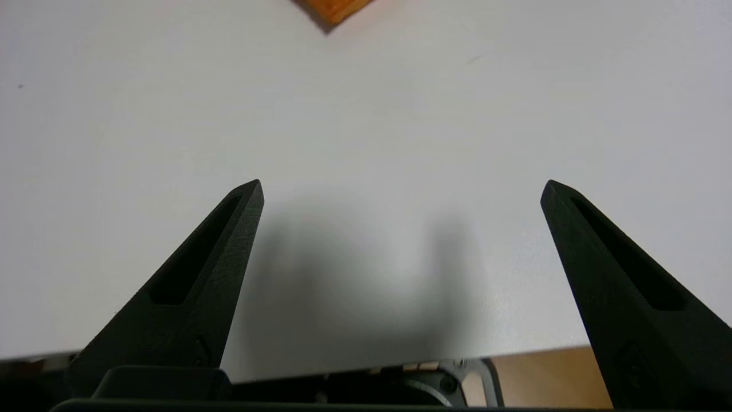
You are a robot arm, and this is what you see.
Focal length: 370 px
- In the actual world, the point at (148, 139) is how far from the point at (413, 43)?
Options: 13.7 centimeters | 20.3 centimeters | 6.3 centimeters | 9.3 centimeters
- 20.3 centimeters
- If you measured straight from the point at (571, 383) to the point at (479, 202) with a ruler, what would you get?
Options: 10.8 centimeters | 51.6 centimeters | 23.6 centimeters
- 10.8 centimeters
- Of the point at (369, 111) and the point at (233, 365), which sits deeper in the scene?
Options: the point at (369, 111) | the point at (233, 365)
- the point at (369, 111)
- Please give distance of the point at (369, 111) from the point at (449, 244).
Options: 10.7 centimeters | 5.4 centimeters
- 10.7 centimeters
